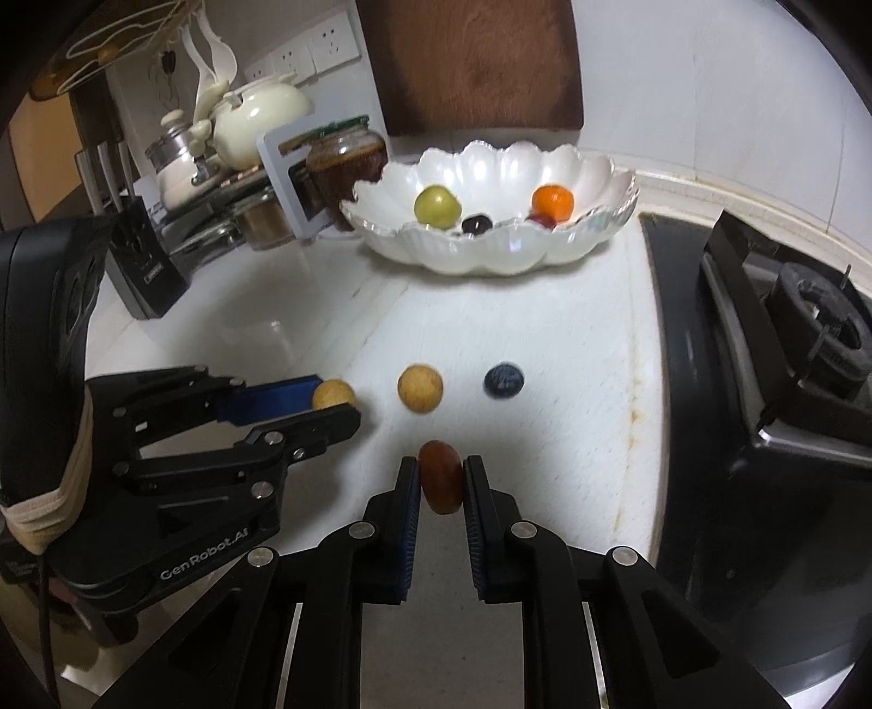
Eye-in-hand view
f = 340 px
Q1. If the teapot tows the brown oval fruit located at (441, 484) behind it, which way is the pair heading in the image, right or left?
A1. Left

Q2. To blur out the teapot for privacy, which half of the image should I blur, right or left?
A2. Left

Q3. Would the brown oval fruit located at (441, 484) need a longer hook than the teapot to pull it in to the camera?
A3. No

